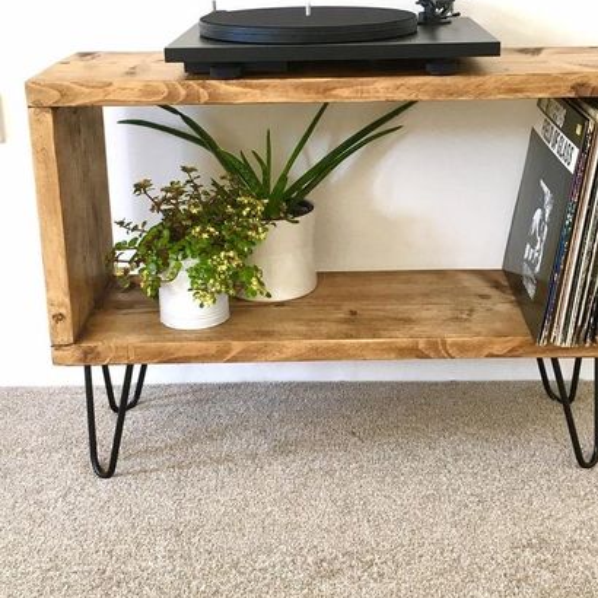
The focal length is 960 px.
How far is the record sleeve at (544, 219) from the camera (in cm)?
131.9
